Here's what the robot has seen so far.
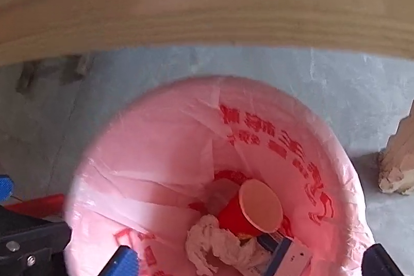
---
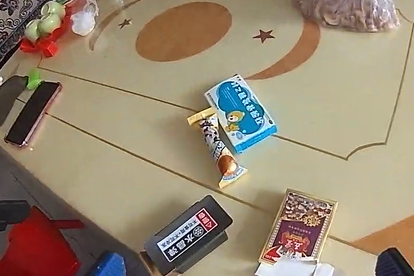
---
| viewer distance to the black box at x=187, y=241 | 34 cm |
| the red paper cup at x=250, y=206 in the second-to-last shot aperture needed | 7 cm |
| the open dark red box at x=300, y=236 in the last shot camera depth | 32 cm |
